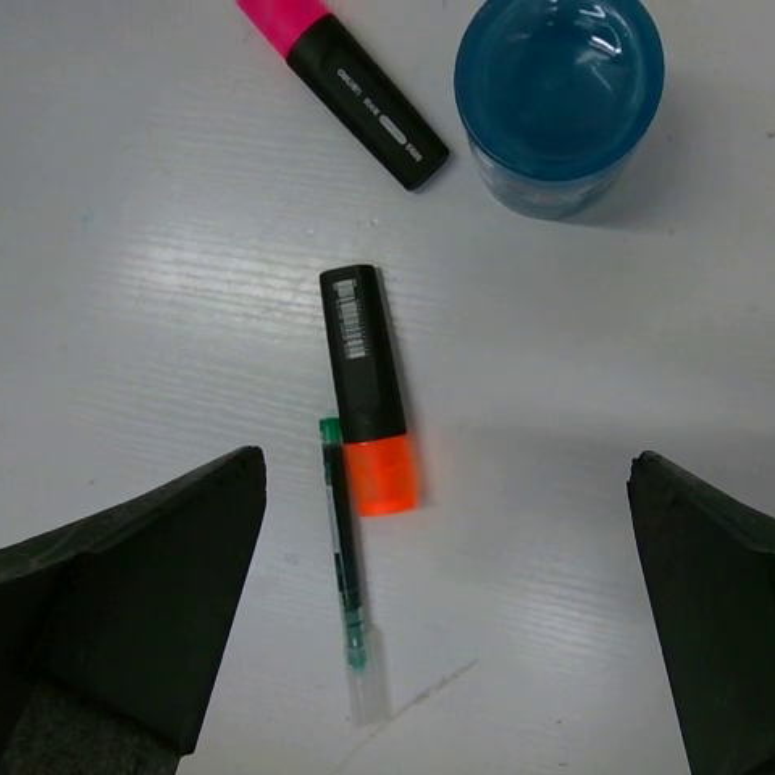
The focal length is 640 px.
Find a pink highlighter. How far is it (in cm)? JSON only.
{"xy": [302, 31], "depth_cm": 24.9}
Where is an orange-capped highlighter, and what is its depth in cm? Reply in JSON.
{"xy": [375, 431], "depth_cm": 26.2}
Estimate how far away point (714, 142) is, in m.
0.26
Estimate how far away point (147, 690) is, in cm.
9.7
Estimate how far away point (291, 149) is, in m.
0.27
